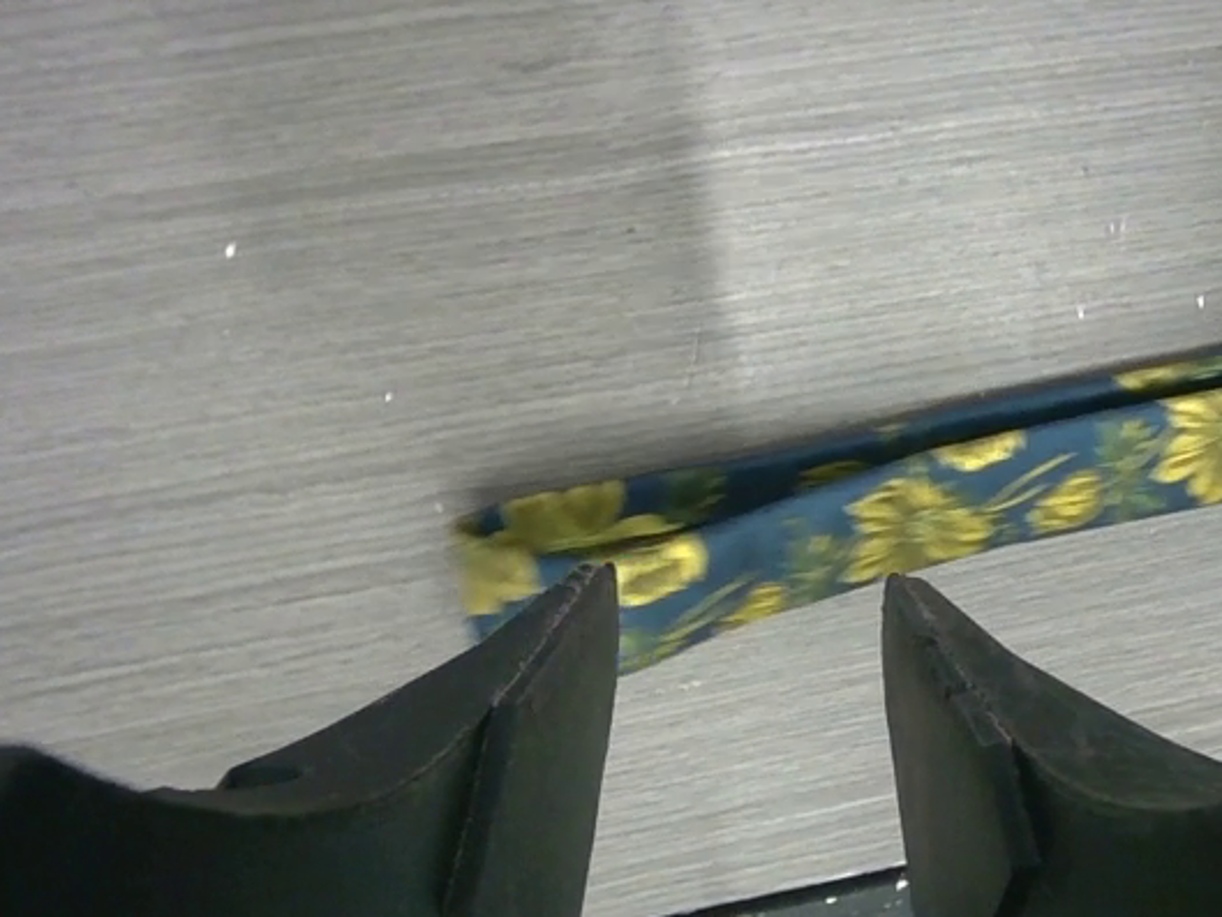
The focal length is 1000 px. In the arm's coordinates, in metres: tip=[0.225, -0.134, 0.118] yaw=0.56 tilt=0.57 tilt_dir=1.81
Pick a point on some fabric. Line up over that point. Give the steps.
Fabric: pixel (738, 537)
Going straight down, the gripper lands at: (665, 405)
Gap right in the picture ≈ 0.016 m
Gap up in the picture ≈ -0.030 m
Picture right, in the arm's axes = (cos(yaw), sin(yaw)) = (cos(0.56), sin(0.56)) = (0.847, 0.531)
Picture up, in the arm's axes = (-sin(yaw), cos(yaw)) = (-0.531, 0.847)
Move = gap right × picture right + gap up × picture up = 0.016 × (0.847, 0.531) + (-0.030) × (-0.531, 0.847) = (0.029, -0.017) m
Target = tip + move = (0.225, -0.134) + (0.029, -0.017) = (0.254, -0.151) m
Length of the move = √(0.029² + (-0.017)²) = 0.034 m
Already lined up (within 0.02 m)? 0.034 ≥ 0.02, so no
